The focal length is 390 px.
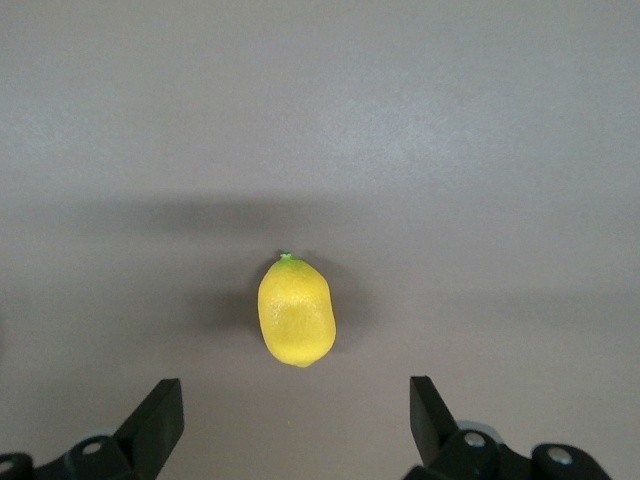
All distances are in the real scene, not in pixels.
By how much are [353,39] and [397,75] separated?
45 mm

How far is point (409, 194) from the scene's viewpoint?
32.8 cm

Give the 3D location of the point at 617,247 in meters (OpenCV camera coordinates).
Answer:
(0.258, 0.005, 0.334)

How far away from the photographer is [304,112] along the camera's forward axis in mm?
316

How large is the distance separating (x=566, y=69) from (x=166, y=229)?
1.170ft

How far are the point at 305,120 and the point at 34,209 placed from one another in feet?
0.813

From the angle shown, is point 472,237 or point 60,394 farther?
point 60,394

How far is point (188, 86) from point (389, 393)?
323 millimetres

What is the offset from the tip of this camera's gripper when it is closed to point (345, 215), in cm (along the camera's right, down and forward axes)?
(3.1, -8.2, 16.8)

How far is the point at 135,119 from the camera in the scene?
31.9cm

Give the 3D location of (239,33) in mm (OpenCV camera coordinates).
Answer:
(-66, -166, 306)

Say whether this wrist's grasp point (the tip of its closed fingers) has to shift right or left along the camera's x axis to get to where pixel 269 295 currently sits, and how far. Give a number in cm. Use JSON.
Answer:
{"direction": "left", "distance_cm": 3.0}

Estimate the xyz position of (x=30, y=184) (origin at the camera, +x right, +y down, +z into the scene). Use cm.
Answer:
(-25.1, -4.9, 32.9)

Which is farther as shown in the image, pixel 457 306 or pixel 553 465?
pixel 457 306

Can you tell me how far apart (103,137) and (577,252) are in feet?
1.371

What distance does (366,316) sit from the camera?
0.348m

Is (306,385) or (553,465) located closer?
(553,465)

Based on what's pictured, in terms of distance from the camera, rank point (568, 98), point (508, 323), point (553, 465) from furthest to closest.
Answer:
point (508, 323) > point (568, 98) > point (553, 465)

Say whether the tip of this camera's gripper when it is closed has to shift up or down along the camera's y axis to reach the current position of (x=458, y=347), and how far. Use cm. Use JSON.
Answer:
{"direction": "down", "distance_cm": 3.7}

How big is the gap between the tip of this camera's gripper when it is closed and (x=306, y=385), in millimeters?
211

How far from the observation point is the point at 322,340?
297 millimetres

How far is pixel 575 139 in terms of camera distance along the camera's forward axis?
318 millimetres

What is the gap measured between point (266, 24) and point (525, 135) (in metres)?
0.229

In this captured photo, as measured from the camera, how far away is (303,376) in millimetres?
360

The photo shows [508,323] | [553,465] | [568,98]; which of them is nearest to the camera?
[553,465]

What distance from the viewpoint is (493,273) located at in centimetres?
33.9

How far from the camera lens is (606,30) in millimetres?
303
